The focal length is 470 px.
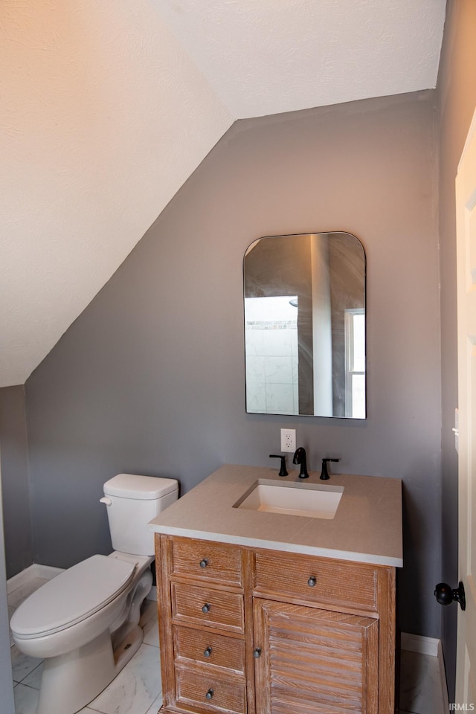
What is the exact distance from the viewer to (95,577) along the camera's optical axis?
2.04m

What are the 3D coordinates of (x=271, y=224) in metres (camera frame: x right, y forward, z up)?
(0.16, 2.20, 0.62)

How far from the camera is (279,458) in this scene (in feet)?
7.27

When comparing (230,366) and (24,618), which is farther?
(230,366)

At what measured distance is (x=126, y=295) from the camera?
249cm

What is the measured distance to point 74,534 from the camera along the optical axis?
2.74 metres

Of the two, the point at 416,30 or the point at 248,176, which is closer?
the point at 416,30

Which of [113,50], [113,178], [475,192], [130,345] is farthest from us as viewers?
[130,345]

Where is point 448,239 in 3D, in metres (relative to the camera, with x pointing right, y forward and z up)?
(0.73, 1.63, 0.41)

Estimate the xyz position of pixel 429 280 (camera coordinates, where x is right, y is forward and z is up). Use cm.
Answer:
(81, 196, 32)

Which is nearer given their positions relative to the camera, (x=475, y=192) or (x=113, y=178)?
(x=475, y=192)

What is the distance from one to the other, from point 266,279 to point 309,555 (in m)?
1.22

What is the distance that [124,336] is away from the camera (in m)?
2.51

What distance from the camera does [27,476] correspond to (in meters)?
2.80

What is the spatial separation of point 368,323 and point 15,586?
8.15 feet

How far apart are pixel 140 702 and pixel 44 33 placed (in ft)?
7.93

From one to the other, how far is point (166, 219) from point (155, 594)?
2.04 meters

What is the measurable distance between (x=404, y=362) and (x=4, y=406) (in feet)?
7.07

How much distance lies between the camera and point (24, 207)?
1.75 m

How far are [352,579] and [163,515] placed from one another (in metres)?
0.71

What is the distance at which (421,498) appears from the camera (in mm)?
2025

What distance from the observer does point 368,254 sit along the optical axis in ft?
6.71

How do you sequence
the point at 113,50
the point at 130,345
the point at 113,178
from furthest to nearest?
1. the point at 130,345
2. the point at 113,178
3. the point at 113,50
